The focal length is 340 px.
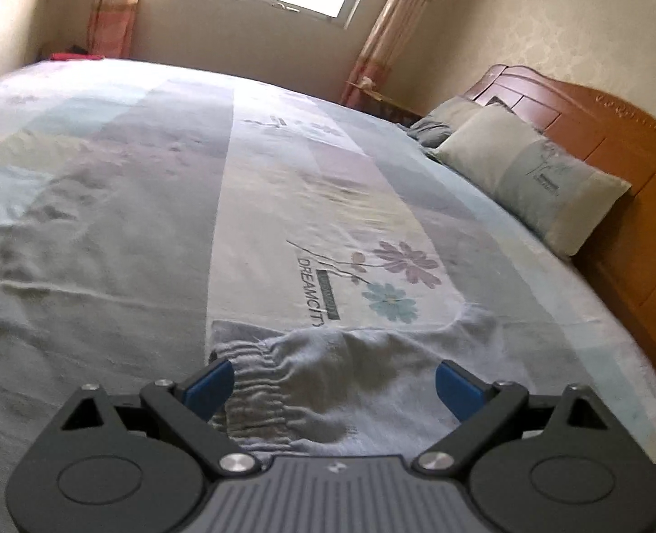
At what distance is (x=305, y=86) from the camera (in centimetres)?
211.6

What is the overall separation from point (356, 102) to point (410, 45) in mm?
642

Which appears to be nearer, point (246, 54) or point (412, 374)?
point (412, 374)

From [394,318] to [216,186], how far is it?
0.927ft

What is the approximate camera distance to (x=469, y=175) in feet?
3.494

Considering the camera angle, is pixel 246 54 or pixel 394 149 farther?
pixel 246 54

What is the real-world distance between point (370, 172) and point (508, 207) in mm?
552

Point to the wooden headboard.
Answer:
(648, 172)

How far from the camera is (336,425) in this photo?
0.637 ft

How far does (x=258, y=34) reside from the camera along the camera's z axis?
183.4cm

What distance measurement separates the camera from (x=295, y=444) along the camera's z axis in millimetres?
173

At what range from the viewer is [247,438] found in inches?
6.56

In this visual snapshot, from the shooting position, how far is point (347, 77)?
212.9cm

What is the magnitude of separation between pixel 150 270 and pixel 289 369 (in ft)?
0.538

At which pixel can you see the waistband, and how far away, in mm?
[254, 385], 190 mm

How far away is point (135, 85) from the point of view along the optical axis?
2.336ft

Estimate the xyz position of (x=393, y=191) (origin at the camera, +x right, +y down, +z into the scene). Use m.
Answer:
(0.132, -0.152, 0.666)

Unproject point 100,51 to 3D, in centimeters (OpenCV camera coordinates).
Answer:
(-145.4, -139.6, 146.6)

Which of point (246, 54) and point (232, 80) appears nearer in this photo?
point (232, 80)
